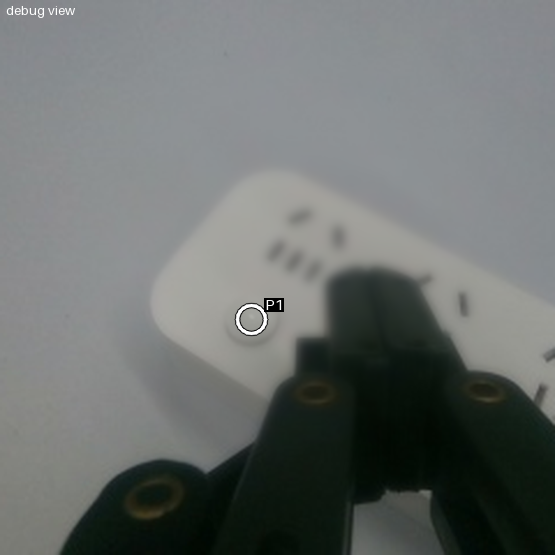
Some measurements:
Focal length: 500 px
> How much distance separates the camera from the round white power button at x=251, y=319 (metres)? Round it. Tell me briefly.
The round white power button at x=251, y=319 sits about 0.14 metres away.
